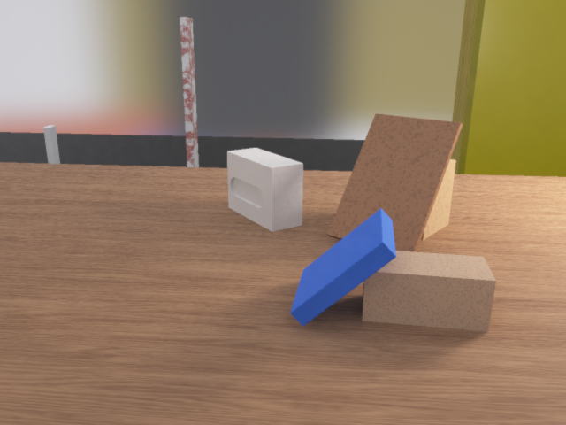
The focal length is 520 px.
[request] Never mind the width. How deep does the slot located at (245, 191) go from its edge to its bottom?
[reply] approx. 5 mm
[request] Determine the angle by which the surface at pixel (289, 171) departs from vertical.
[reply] approx. 0°
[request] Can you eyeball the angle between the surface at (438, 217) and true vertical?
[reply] approx. 0°
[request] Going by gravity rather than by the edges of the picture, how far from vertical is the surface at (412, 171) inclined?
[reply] approx. 36°
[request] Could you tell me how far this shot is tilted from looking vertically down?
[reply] approx. 72°
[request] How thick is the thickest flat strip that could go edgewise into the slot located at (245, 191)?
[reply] approx. 26 mm
